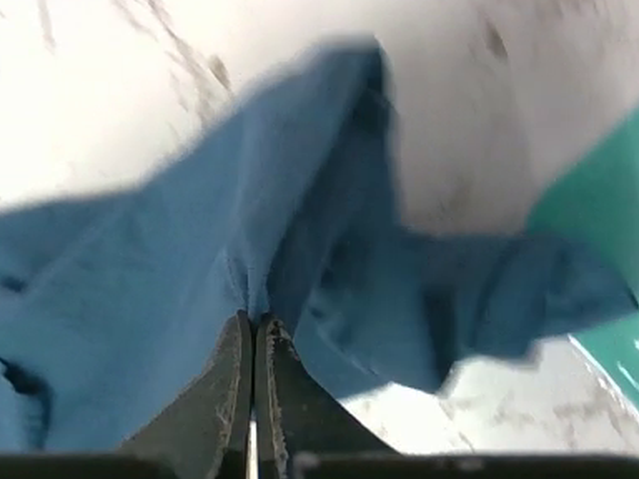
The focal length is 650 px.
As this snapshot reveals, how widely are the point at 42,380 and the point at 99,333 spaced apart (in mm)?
57

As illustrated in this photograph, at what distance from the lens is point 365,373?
0.898 ft

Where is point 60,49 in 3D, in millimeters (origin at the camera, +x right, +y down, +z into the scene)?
(-147, -108, 357)

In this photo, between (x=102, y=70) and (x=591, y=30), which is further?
(x=102, y=70)

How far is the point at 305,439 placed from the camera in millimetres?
81

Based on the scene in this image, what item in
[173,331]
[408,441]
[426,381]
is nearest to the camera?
[426,381]

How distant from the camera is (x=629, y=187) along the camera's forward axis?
24.1 cm

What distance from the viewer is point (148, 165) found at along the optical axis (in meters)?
0.34

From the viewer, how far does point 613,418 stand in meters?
0.25

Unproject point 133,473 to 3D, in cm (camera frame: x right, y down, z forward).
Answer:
(-1.0, 1.2, 3.3)

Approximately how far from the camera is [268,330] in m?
0.13

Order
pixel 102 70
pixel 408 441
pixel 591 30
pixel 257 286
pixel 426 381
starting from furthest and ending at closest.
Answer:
pixel 102 70, pixel 408 441, pixel 426 381, pixel 591 30, pixel 257 286

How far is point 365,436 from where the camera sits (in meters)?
0.08

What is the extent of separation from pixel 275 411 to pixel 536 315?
0.18 metres

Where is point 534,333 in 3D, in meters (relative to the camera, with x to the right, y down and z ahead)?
(0.079, 0.035, 0.247)

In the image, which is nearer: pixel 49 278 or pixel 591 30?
pixel 591 30

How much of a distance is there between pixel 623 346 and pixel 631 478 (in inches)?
9.21

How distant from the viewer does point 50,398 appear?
36.5 centimetres

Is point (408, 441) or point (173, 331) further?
point (173, 331)

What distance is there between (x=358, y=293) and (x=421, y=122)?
7.9 cm

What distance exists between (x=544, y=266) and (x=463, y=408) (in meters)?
0.07

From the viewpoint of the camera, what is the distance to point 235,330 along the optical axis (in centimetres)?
13.2

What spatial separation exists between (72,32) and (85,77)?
0.03 m
